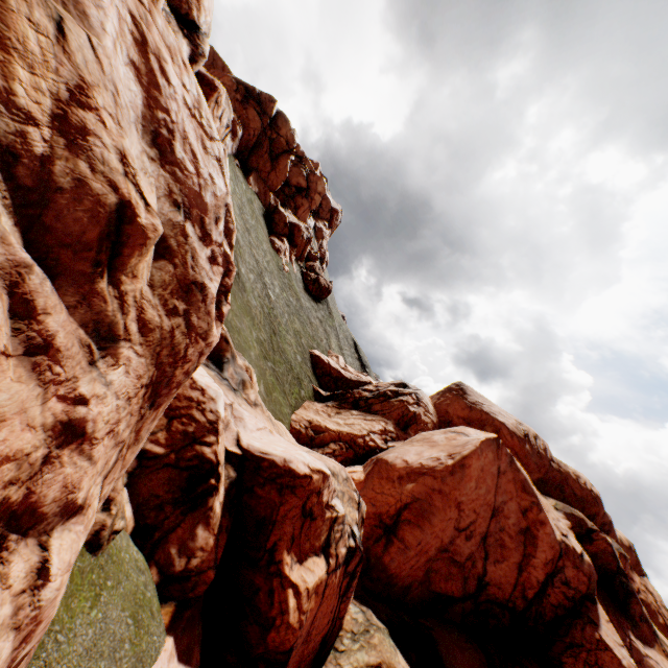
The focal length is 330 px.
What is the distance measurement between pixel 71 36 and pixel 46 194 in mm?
1198

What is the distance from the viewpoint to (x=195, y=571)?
293 inches

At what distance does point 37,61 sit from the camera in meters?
2.15

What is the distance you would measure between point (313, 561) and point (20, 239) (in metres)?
11.3

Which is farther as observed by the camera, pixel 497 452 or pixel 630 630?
pixel 630 630

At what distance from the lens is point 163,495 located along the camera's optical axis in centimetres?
750

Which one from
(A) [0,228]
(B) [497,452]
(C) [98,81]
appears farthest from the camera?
(B) [497,452]

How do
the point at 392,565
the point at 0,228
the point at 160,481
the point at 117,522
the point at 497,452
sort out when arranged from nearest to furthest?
the point at 0,228
the point at 117,522
the point at 160,481
the point at 392,565
the point at 497,452

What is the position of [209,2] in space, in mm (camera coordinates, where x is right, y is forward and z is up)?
(-2519, 6746, 6693)

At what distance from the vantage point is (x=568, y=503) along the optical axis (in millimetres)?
34500

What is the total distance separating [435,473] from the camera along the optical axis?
2006cm

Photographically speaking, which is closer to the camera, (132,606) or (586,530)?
(132,606)

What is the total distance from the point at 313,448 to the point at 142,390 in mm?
27955

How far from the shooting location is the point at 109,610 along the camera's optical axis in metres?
5.11

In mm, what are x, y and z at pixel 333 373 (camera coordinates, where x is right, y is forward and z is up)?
(-71, 45344, -5314)

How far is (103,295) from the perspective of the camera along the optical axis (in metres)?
2.85

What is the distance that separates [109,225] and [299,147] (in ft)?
243

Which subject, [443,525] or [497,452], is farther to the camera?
[497,452]

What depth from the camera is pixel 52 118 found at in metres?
2.27

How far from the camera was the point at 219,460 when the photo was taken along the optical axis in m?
8.70

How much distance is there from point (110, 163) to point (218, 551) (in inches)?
337

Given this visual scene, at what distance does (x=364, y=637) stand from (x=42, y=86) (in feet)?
57.0

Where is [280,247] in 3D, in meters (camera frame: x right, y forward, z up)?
(-8.45, 52.53, 13.54)
